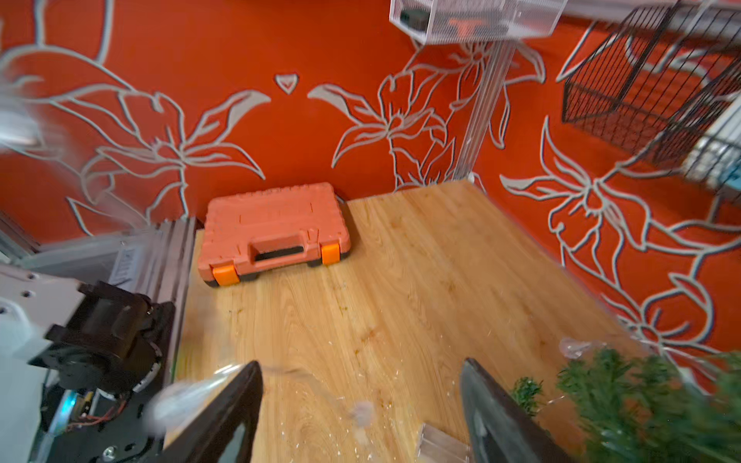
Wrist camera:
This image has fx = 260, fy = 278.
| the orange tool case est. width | 26.3 cm |
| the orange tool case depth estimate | 49.6 cm |
